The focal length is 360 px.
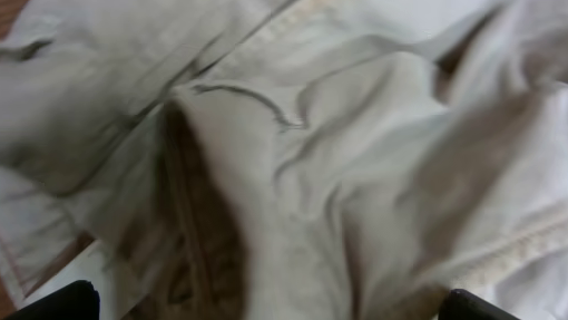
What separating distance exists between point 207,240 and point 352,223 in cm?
6.1

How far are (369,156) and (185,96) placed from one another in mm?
83

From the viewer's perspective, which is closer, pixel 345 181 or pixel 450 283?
pixel 450 283

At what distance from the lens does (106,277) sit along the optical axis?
15.4 centimetres

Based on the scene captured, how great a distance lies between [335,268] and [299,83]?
83 mm

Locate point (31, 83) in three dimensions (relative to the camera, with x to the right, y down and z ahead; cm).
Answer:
(-10.4, -3.2, 14.6)

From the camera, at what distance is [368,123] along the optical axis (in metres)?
0.162

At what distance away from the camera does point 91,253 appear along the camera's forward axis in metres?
0.154

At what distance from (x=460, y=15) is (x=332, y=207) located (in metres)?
0.109

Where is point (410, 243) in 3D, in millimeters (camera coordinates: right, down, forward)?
(52, 35, 150)

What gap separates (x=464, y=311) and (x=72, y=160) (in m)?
0.158

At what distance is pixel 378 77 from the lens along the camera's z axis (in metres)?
0.168

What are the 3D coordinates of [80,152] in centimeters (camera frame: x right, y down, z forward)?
(-8.9, -0.3, 15.6)

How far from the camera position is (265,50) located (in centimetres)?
15.6

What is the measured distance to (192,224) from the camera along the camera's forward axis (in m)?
0.146

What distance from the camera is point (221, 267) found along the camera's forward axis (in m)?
0.141

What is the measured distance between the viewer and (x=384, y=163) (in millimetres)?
166

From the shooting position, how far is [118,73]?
15.3 cm

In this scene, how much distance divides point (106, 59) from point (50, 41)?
2.6cm

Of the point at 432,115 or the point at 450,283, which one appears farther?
the point at 432,115
